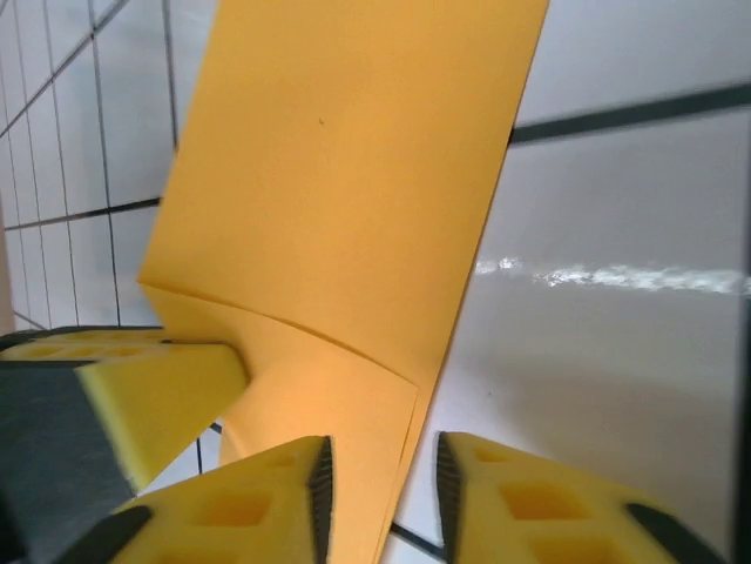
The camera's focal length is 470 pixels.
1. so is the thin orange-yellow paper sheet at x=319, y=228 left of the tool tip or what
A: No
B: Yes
B
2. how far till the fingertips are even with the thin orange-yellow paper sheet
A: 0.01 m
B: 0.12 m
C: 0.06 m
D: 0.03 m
C
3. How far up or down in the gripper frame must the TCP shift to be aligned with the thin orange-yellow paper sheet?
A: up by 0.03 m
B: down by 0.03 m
A
